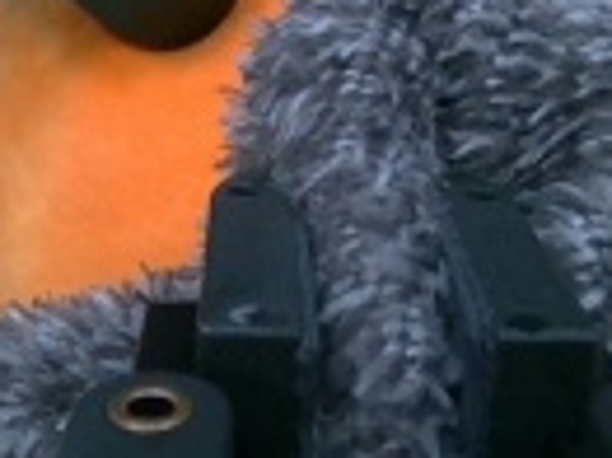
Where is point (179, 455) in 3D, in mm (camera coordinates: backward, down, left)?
(-66, 15, 8)

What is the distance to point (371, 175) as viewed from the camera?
9.2 centimetres

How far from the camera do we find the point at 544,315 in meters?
0.076

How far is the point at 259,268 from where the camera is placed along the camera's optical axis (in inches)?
3.25

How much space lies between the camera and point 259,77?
105mm

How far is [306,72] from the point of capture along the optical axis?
10.1cm

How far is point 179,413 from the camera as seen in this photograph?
0.071 m

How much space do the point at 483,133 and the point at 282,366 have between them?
0.038m

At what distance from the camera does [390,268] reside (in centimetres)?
8.8

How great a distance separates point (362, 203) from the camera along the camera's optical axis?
3.58 inches

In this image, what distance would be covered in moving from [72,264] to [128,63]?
2.7 cm

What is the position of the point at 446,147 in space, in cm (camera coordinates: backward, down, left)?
(-10.1, -0.8, -1.4)

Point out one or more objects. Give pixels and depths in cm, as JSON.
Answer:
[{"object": "toy", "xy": [77, 151], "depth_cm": 12.9}, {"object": "fuzzy grey cloth", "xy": [525, 81], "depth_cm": 9.9}]
